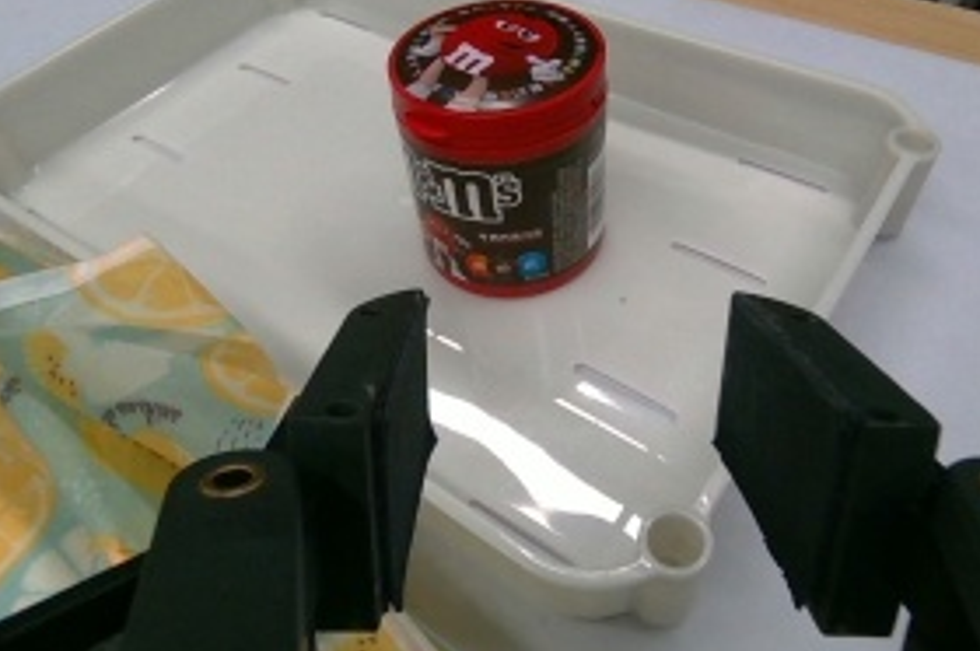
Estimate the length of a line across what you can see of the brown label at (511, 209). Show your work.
Real size ≈ 5.7 cm
Edge pixels: (424, 222), (600, 197)
Size in pixels = √((600 − 424)² + (222 − 197)²) = 178 px
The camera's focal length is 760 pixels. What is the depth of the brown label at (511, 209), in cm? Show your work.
Depth = focal length × real size ÷ size in pixels = 760 × 5.7 ÷ 178 = 24.3 cm
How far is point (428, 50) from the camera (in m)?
0.223
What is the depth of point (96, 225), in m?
0.300
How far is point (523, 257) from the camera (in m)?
0.243
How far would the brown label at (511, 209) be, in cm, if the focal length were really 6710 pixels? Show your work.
Depth = focal length × real size ÷ size in pixels = 6710 × 5.7 ÷ 178 = 214.9 cm
